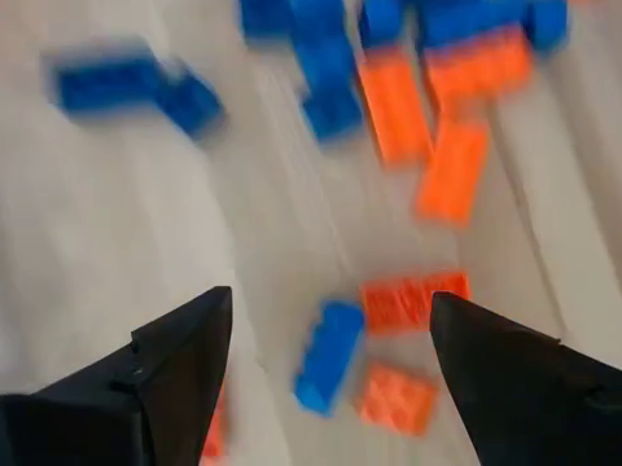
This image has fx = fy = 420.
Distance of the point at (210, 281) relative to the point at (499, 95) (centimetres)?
23.1 centimetres
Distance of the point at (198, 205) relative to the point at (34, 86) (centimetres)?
14.2 centimetres
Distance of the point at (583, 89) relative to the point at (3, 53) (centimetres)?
40.0 centimetres
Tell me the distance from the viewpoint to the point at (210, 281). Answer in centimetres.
27.2 centimetres
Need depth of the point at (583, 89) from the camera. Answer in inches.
11.4 inches
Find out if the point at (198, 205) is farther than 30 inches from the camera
no
